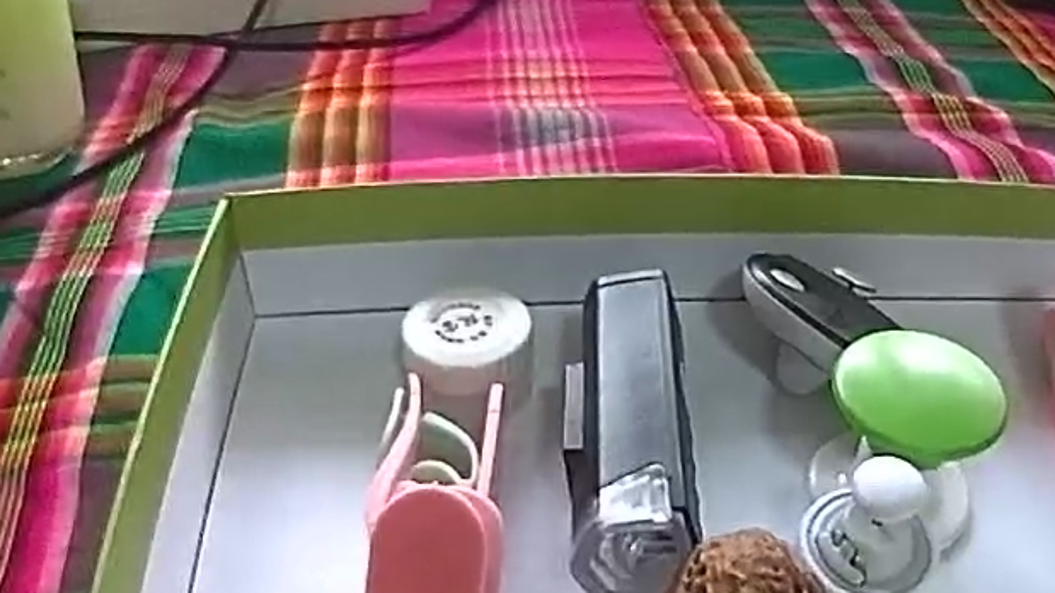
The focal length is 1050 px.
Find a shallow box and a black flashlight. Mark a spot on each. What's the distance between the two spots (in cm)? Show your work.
Shallow box: pixel (1006, 215), depth ≈ 24.0 cm
Black flashlight: pixel (634, 440), depth ≈ 18.0 cm
Difference in the image plane ≈ 10.4 cm
Depth difference = 24.0 - 18.0 = 6.0 cm
Distance = √(difference in the image plane² + depth difference²) = √(10.4² + 6.0²) = 12.0 cm
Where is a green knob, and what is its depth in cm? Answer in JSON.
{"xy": [921, 397], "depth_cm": 18.6}
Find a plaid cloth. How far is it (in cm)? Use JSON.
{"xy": [835, 45], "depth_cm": 37.0}
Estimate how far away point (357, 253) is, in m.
0.226
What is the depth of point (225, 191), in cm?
27.6
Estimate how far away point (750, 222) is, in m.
0.234
